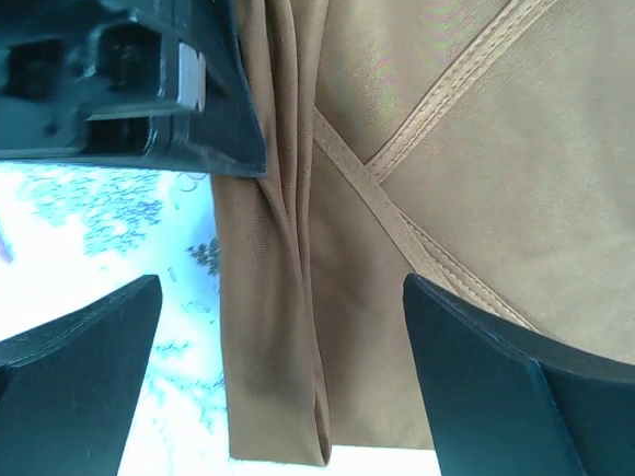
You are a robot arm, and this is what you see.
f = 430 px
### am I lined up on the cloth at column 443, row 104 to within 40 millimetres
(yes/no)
No.

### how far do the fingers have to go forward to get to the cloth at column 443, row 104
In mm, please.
63

